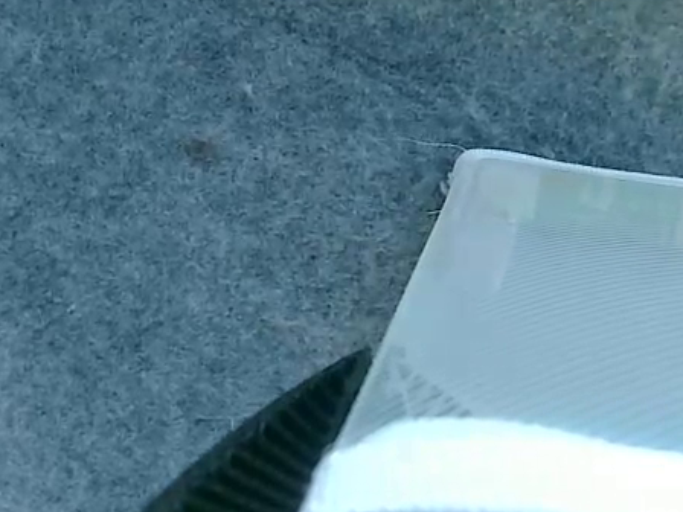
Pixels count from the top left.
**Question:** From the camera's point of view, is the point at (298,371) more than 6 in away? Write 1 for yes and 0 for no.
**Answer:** 1

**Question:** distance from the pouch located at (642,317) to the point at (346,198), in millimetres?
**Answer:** I get 106 mm.

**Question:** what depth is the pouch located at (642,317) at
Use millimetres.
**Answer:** Approximately 208 mm.

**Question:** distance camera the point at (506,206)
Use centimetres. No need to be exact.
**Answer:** Somewhere near 23 cm.

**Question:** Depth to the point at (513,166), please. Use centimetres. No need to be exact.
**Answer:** Roughly 23 cm.

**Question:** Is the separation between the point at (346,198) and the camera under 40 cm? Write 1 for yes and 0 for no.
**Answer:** 1

